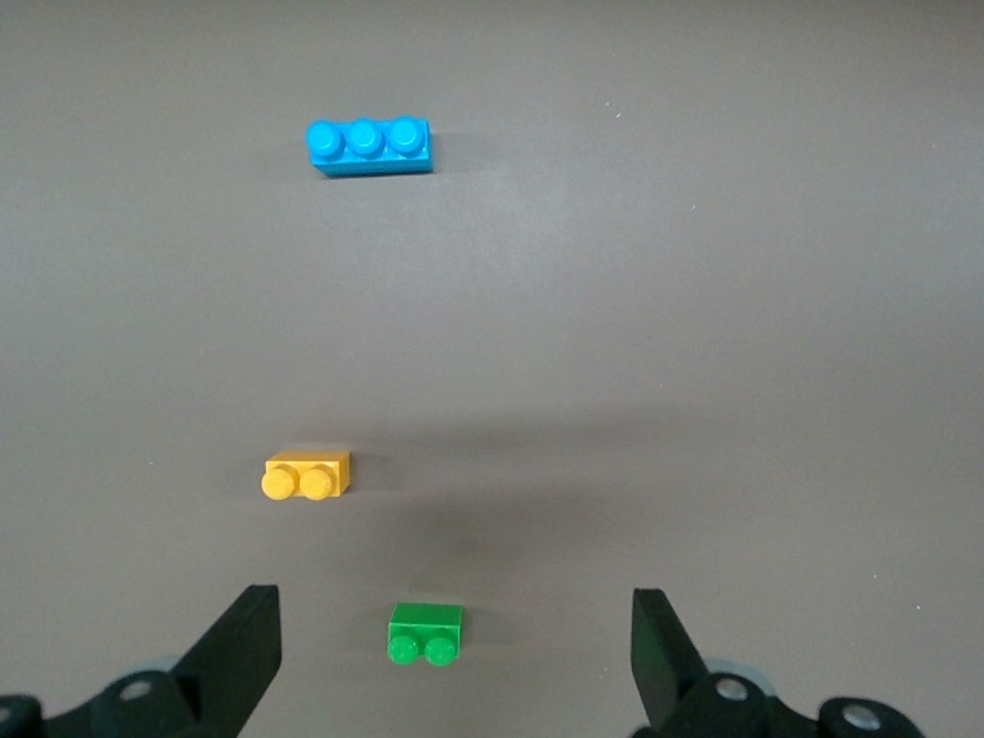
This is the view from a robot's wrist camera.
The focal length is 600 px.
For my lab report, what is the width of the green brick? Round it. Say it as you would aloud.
six centimetres
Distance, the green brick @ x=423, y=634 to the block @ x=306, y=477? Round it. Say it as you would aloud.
seventeen centimetres
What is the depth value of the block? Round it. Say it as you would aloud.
forty-eight centimetres
